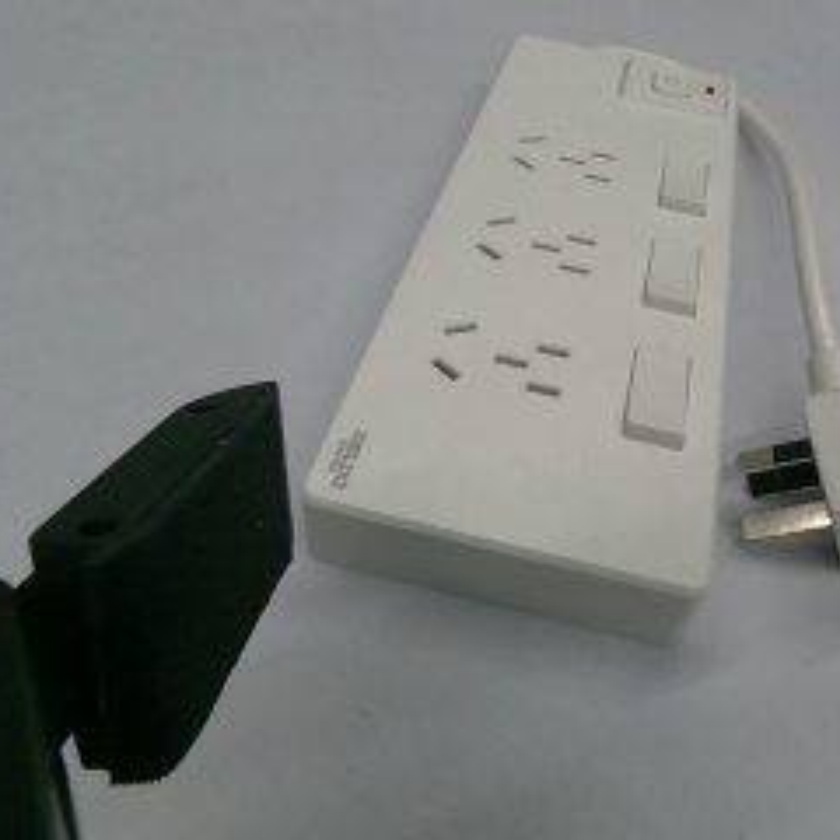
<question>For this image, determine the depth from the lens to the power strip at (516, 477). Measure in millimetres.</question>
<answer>162 mm</answer>
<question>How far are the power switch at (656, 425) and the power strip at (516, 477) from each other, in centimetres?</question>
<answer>3 cm</answer>
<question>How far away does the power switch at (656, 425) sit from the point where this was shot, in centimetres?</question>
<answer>17 cm</answer>
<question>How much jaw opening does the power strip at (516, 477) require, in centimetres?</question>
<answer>8 cm</answer>
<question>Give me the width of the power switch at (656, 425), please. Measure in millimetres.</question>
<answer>15 mm</answer>
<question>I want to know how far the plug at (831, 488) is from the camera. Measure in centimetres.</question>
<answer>16 cm</answer>
